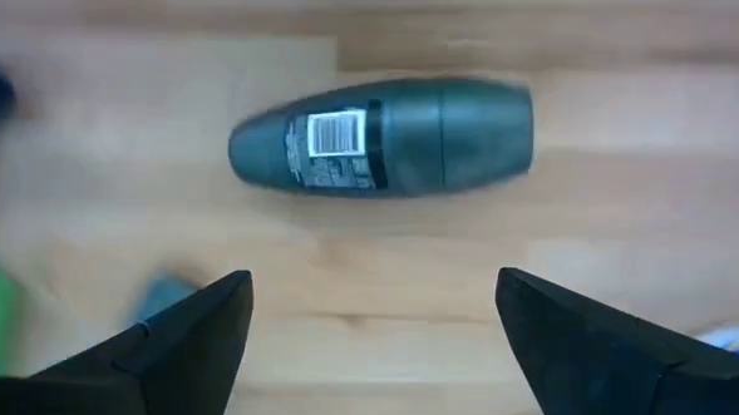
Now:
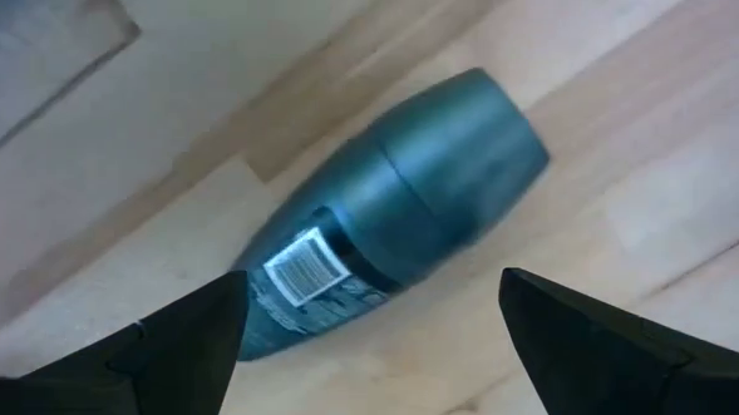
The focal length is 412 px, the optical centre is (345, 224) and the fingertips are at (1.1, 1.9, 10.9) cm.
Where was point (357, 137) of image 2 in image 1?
[423, 79]
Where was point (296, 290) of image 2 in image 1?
[319, 143]
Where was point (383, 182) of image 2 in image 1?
[427, 115]
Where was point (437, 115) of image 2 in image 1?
[485, 98]
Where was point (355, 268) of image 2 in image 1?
[370, 156]
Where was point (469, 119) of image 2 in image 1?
[501, 114]
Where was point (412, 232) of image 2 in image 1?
[423, 155]
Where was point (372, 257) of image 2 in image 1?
[386, 157]
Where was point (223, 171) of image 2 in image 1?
[316, 41]
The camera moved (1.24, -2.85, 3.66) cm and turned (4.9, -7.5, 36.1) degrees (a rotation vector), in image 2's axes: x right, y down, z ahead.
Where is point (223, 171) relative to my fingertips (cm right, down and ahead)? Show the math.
Same point in image 1: (316, 41)
Lens distortion: small
Without the rotation = (316, 41) rotated by (-4.9, 7.5, -36.1) degrees = (279, 116)
Shift in x = 279 - 223 = 56 px
Pixels from centre = 279 - 345 = -66 px
Depth = (focal length * move right - pixels from centre * move ahead) / shift = (412 * 1.24 - (-66) * 3.66) / 56 = (510.88 - (-241.56)) / 56 = 752.44 / 56 = 13.4 cm
Right of the camera = (x - centre x) * depth / focal length = (223 - 345) * 13.4 / 412 = -4.0 cm
Down from the camera = (y - centre y) * depth / focal length = (171 - 224) * 13.4 / 412 = -1.7 cm
Offset = (right, down, depth) - fingertips = (-4.0, -1.7, 13.4) - (1.1, 1.9, 10.9) = (-5.1, -3.6, 2.5) cm
If I closed now, would that point be between the fingertips? no
